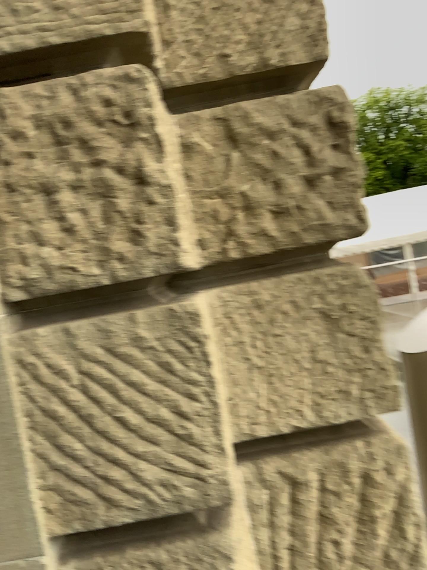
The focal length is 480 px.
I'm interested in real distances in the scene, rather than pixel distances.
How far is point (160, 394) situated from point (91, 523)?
1.04 feet

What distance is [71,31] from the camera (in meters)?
1.00

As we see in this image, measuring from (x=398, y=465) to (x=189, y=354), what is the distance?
78 centimetres

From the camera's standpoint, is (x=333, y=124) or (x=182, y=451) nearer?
(x=182, y=451)

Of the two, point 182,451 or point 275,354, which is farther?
point 275,354

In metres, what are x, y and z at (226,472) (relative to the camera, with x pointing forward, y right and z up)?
(1.02, 0.03, -0.40)

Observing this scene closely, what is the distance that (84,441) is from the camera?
1.01m

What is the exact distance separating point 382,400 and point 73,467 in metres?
0.86

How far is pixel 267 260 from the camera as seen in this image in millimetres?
1442

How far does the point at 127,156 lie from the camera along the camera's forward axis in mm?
986

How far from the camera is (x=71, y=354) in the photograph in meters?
1.00

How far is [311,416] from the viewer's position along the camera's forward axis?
1.37 metres

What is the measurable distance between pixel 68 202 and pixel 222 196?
492mm

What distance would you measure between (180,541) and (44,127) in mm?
928

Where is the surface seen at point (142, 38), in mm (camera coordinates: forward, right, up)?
(1045, -158, 538)

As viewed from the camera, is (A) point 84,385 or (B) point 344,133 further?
(B) point 344,133

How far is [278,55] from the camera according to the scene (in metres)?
1.32

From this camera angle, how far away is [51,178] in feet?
3.25

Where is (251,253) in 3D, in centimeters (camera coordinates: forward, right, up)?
(135, 10, 8)

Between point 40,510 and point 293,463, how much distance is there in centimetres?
70

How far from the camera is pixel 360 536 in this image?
1.37 metres
